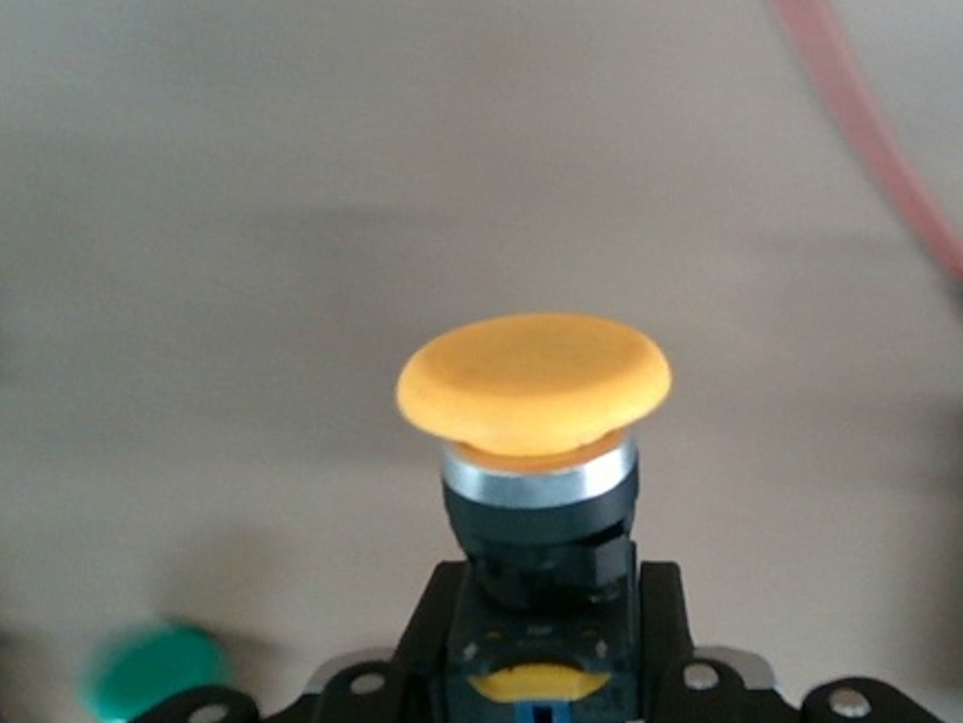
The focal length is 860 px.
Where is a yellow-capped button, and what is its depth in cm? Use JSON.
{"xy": [528, 385], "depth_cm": 11.3}
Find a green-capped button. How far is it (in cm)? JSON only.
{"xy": [156, 664], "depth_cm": 28.0}
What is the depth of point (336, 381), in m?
0.26
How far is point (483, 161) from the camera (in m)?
0.23
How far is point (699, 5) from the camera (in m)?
0.22
